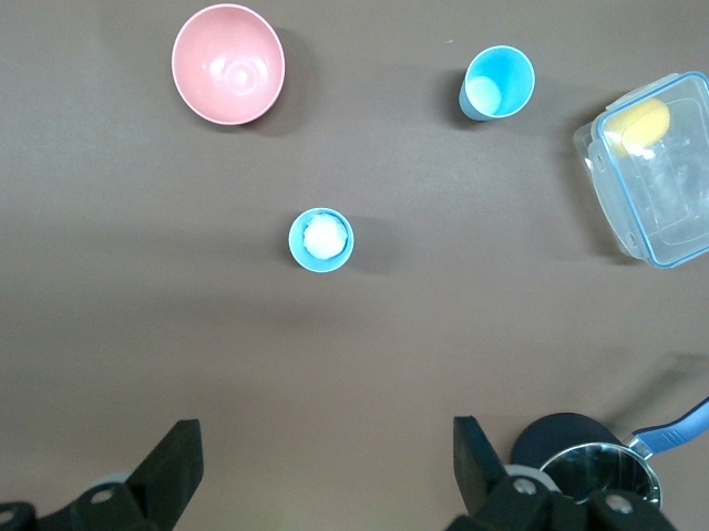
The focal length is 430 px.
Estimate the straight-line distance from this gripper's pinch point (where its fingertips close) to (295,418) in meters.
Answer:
0.493

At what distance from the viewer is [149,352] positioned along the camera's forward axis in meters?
0.612

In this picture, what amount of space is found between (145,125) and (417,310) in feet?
1.435

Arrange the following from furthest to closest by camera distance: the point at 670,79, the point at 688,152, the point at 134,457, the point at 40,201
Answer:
the point at 134,457 > the point at 40,201 > the point at 688,152 > the point at 670,79

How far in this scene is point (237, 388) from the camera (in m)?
0.618

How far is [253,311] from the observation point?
59.8 centimetres

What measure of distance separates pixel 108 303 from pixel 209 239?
6.98 inches

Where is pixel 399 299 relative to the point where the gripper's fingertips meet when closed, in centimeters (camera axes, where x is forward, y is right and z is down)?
(42.5, 6.9, -1.6)

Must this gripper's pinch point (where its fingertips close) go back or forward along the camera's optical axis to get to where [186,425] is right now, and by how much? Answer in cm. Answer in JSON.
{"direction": "back", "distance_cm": 2.5}

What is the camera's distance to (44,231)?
23.09 inches

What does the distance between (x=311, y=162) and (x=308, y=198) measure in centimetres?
4.8

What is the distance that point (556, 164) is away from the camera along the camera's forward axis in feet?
1.813

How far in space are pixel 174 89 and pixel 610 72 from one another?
555mm

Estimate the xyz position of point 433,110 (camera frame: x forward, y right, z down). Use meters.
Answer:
(0.546, 0.098, -0.201)

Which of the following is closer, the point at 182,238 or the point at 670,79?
the point at 670,79

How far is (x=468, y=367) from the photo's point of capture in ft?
1.978

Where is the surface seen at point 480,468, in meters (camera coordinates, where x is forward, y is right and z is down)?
(0.115, 0.033, 0.054)

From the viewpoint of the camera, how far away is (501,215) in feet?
1.856

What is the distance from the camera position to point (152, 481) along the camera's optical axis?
4.48 inches

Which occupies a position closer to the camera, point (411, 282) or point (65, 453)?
point (411, 282)

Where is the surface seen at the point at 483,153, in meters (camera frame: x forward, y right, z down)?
(0.553, 0.163, -0.148)

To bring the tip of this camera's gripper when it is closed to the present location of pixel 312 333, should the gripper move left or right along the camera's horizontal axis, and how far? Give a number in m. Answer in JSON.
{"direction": "left", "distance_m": 0.051}

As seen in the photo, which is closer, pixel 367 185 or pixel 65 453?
pixel 367 185

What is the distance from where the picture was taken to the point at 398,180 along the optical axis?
22.15 inches

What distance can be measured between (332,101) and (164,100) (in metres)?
0.219

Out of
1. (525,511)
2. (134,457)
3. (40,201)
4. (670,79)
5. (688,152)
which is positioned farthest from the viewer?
(134,457)

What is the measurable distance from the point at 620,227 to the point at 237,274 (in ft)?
1.627
